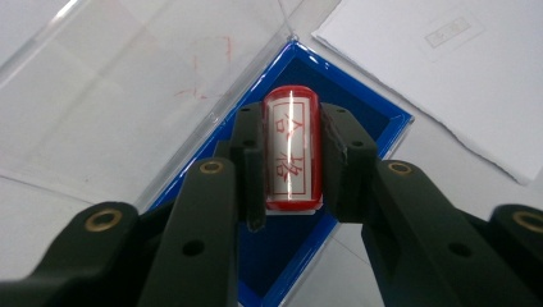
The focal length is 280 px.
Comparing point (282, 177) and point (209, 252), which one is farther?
point (282, 177)

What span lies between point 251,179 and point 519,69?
19.0 cm

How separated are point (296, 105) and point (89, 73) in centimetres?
15.6

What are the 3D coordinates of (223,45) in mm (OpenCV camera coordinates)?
(-32, -72, 185)

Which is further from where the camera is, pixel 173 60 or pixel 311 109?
pixel 173 60

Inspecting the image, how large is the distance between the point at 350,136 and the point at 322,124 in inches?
0.89

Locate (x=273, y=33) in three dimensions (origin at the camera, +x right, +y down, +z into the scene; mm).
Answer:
(1, -80, 185)

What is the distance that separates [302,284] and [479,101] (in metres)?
0.151

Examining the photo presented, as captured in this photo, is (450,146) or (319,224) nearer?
(319,224)

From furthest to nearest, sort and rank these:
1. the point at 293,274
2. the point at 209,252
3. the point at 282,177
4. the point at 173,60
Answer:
1. the point at 173,60
2. the point at 293,274
3. the point at 282,177
4. the point at 209,252

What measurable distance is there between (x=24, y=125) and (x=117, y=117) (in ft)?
0.198

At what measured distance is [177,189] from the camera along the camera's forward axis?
0.492 feet

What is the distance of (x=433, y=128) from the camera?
16.6cm

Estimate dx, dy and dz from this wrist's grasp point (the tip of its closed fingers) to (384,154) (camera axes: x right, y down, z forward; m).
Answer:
(0.056, 0.005, 0.042)

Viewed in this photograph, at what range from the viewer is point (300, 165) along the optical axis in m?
0.104

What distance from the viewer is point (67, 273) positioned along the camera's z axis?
1.91 inches

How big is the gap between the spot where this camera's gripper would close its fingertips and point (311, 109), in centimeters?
1.7

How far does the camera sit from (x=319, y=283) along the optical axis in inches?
5.92

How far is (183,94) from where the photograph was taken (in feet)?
0.584

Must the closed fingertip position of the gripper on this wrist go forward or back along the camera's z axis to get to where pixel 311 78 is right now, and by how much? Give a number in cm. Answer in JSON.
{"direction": "forward", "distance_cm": 5.4}

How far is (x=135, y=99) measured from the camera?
0.586ft

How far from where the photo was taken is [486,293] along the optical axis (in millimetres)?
45

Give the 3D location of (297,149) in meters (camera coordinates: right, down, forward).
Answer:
(0.010, -0.002, 0.104)

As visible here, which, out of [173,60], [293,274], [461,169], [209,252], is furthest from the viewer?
[173,60]

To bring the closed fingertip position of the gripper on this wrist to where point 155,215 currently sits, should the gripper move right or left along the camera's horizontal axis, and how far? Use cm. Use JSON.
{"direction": "left", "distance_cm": 3.6}

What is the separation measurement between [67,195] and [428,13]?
255 millimetres

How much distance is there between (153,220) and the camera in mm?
74
